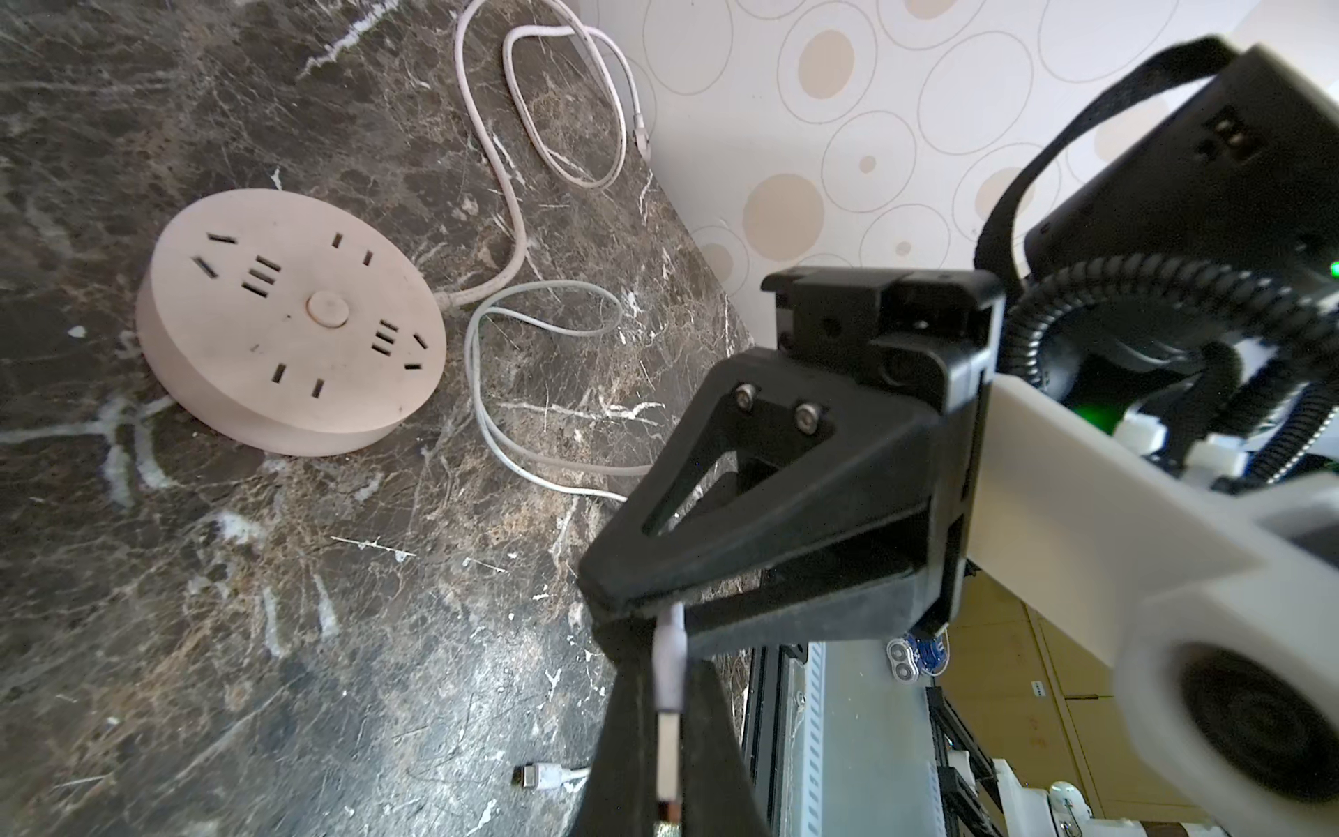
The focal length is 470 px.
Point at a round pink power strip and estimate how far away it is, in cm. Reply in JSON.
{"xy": [286, 312], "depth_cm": 18.0}
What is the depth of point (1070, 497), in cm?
10.1
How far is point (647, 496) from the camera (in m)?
0.12
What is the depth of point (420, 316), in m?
0.23
